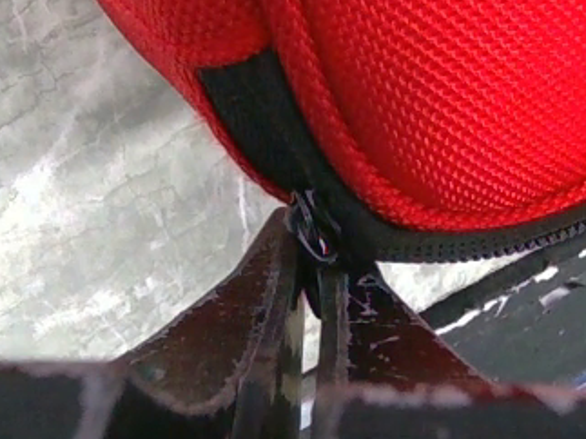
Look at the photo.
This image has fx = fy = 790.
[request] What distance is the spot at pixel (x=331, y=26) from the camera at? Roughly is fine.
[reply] 9 centimeters.
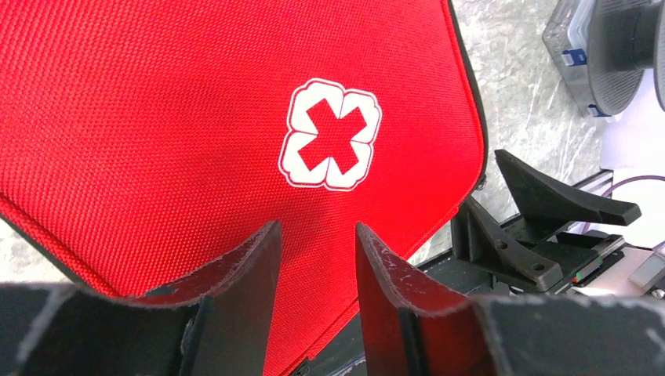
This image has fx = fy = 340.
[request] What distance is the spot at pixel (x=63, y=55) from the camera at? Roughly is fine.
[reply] 11 centimeters.
